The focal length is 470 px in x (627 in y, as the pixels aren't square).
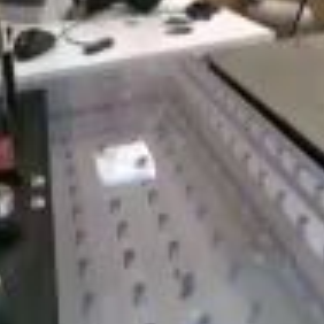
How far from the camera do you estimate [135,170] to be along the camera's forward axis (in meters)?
0.333

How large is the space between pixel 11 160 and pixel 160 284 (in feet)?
0.458

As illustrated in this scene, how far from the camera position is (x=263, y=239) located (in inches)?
10.82

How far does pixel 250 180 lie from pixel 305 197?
1.37 inches

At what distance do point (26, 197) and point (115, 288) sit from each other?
9.0 cm

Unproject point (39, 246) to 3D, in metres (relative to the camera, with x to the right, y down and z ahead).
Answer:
(-0.068, 0.035, 0.261)

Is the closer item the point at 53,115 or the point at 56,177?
the point at 56,177

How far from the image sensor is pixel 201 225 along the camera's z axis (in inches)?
11.31

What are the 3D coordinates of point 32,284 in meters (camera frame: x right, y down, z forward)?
(-0.065, 0.046, 0.237)

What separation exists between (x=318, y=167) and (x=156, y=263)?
13.4 cm

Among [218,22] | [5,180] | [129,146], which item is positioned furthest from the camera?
[218,22]

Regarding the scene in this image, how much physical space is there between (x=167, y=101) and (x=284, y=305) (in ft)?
0.784

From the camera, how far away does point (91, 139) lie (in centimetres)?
39.1

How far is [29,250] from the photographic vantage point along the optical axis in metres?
0.259

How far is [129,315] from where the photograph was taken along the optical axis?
231mm

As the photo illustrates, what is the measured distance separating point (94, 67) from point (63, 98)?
35.3 centimetres

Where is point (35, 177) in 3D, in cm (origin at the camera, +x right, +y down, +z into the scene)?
(-8.7, 0.9, 32.2)

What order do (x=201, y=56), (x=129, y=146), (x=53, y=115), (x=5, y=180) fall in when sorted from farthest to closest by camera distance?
(x=201, y=56), (x=53, y=115), (x=129, y=146), (x=5, y=180)

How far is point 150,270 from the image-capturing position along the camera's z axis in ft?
0.841

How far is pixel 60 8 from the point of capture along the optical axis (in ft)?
4.105

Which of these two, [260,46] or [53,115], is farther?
[260,46]

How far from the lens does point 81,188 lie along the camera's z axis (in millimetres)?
328

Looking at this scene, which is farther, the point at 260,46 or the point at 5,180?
the point at 260,46
